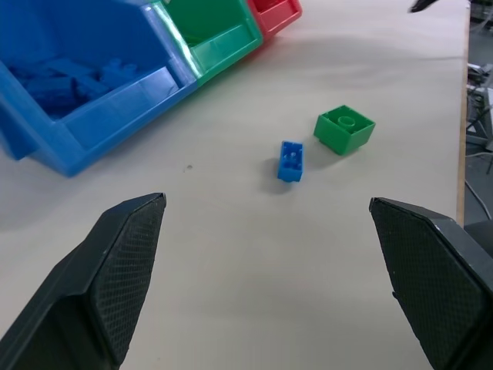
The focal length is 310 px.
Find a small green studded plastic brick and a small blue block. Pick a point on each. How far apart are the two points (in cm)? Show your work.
Small green studded plastic brick: at (341, 129), depth ≈ 21.6 cm
Small blue block: at (290, 171), depth ≈ 19.7 cm
Gap in the image plane ≈ 5.0 cm
Depth gap = 21.6 − 19.7 = 1.9 cm
Straight-line distance = √(gap in the image plane² + depth gap²) = √(5.0² + 1.9²) = 5.3 cm
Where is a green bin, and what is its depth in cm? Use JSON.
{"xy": [214, 46], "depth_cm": 26.3}
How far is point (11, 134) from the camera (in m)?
0.178
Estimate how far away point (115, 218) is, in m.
0.073
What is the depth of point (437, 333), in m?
0.067
